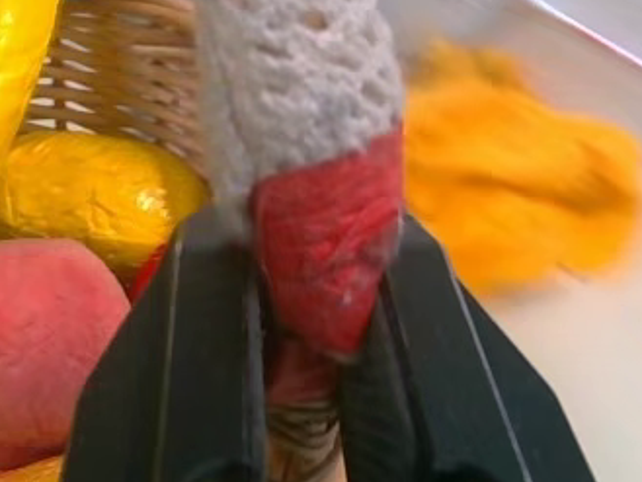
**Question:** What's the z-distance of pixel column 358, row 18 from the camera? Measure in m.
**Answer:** 0.066 m.

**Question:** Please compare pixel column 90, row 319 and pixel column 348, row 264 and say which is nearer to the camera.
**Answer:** Pixel column 348, row 264.

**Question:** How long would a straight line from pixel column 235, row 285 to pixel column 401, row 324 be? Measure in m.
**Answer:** 0.014 m.

